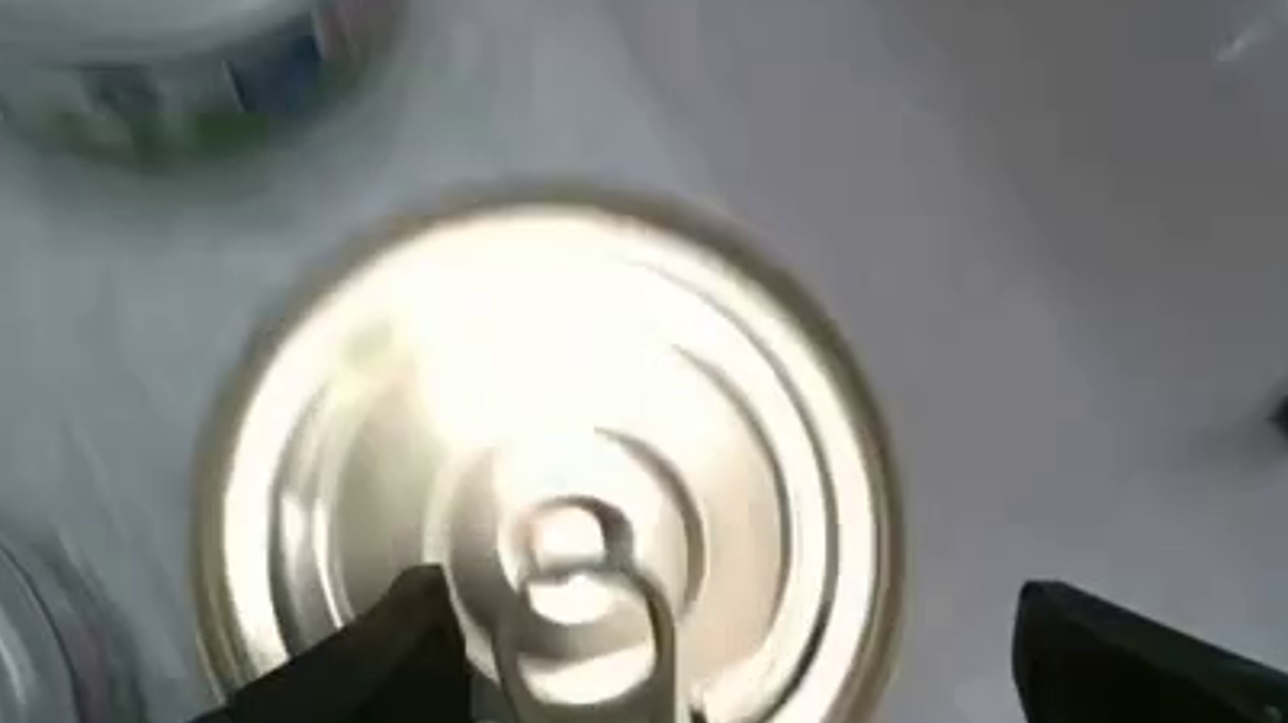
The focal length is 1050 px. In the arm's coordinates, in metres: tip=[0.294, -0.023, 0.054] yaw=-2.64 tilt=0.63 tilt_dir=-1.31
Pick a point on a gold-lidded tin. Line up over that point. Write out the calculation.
Gold-lidded tin: at (550, 538)
Going straight down, the gripper lands at: (725, 628)
Gap right in the picture ≈ -0.022 m
Gap up in the picture ≈ 0.011 m
Picture right, in the arm's axes = (cos(yaw), sin(yaw)) = (cos(-2.64), sin(-2.64)) = (-0.877, -0.481)
Picture up, in the arm's axes = (-sin(yaw), cos(yaw)) = (0.481, -0.877)
Move = gap right * picture right + gap up * picture up = -0.022 * (-0.877, -0.481) + 0.011 * (0.481, -0.877) = (0.025, 0.001) m
New position = tip + move = (0.294, -0.023) + (0.025, 0.001) = (0.319, -0.022) m
Length of the move = sqrt(0.025^2 + 0.001^2) = 0.025 m
Lined up before the move (within 0.02 m)? 0.025 >= 0.02, so no
